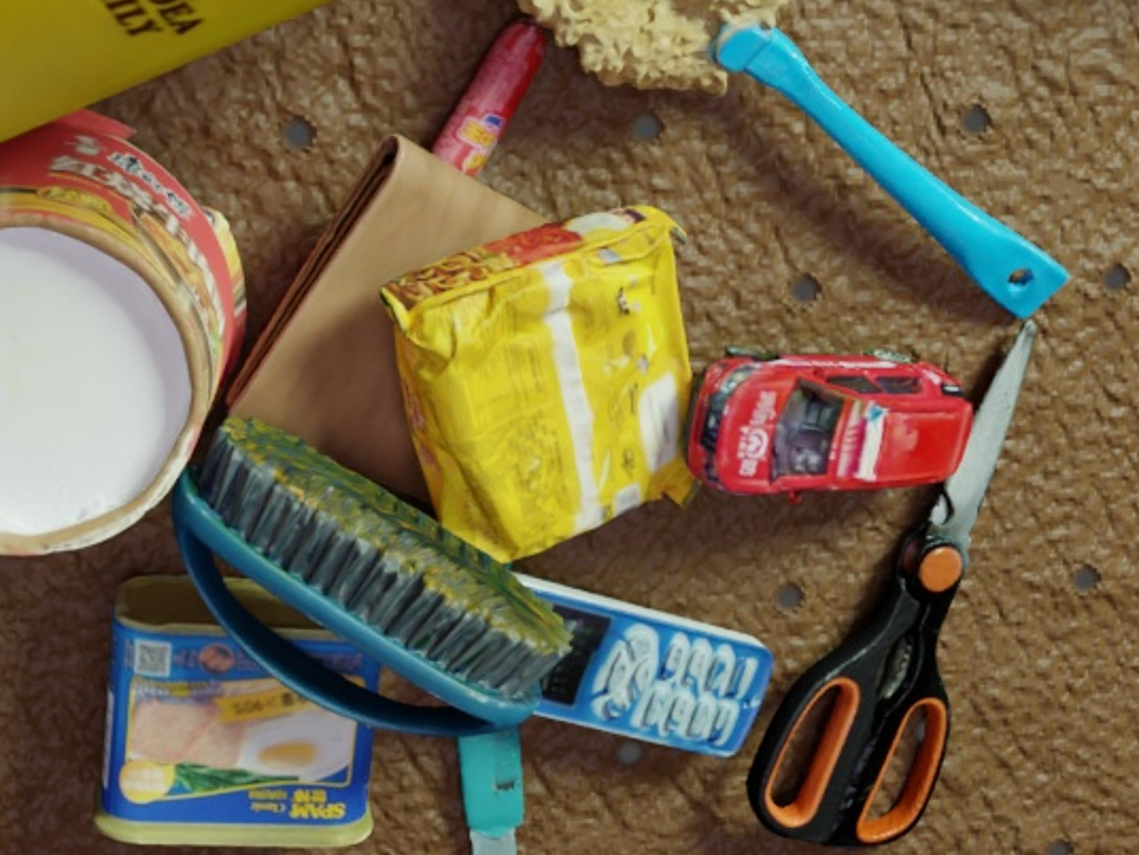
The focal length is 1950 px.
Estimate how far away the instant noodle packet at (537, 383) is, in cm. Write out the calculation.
Edges: (521, 230), (593, 529)
True size across the view ≈ 10.8 cm
Size in the image = √((593 − 521)² + (529 − 230)²) = 308 px
Depth = focal length × true size ÷ size in the image = 1950 × 10.8 ÷ 308 = 68.4 cm
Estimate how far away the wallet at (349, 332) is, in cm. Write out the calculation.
Edges: (456, 170), (324, 453)
True size across the view ≈ 11.0 cm
Size in the image = √((456 − 324)² + (453 − 170)²) = 312 px
Depth = focal length × true size ÷ size in the image = 1950 × 11.0 ÷ 312 = 68.8 cm
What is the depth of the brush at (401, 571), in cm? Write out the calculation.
Edges: (199, 465), (555, 674)
True size across the view ≈ 14.0 cm
Size in the image = √((555 − 199)² + (674 − 465)²) = 413 px
Depth = focal length × true size ÷ size in the image = 1950 × 14.0 ÷ 413 = 66.1 cm
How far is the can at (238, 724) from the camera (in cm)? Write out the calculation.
Edges: (105, 735), (374, 735)
True size across the view ≈ 9.8 cm
Size in the image = 374 − 105 = 269 px
Depth = focal length × true size ÷ size in the image = 1950 × 9.8 ÷ 269 = 71.0 cm
